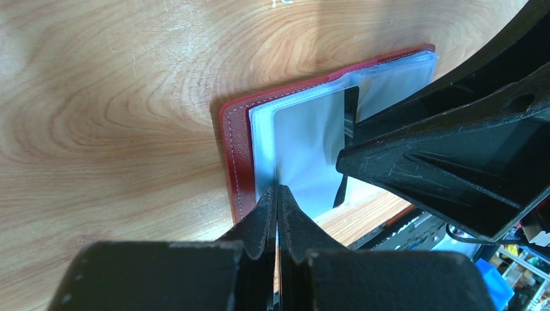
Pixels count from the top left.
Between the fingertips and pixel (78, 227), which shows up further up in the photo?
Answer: The fingertips
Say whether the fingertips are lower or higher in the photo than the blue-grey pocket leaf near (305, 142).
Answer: Lower
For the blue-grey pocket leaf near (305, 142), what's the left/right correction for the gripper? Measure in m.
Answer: Right: 0.014 meters
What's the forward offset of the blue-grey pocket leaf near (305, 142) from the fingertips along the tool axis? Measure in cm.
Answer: Approx. 1.8 centimeters
